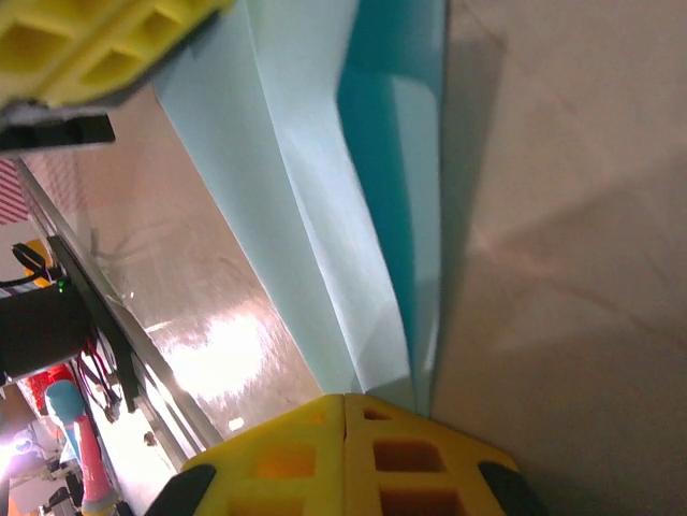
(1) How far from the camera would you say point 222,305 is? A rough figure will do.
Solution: 14 centimetres
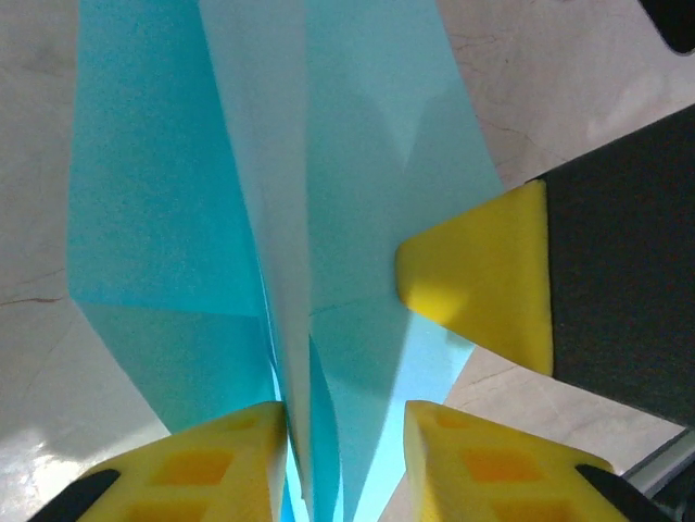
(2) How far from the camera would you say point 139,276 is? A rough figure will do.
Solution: 10 centimetres
